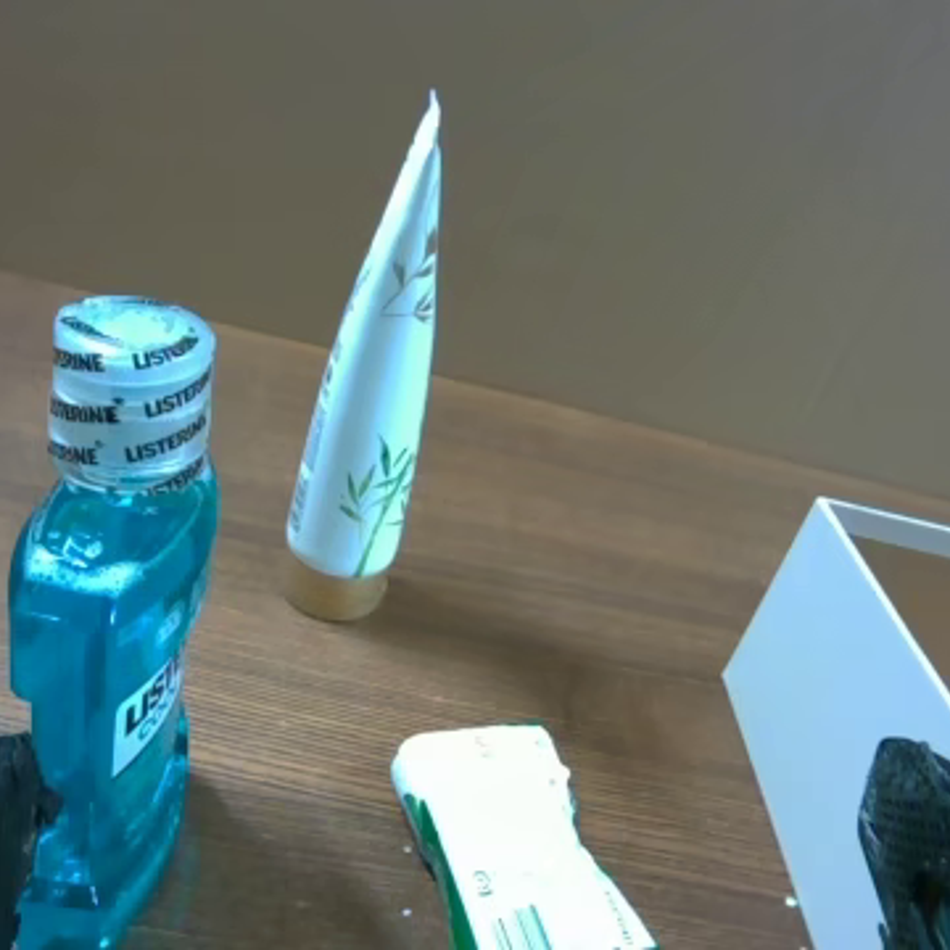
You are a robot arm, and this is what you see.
What's the actual width across the white tube?
My estimate is 3.9 centimeters.
how long the white tube is?
It's about 19.8 centimeters long.
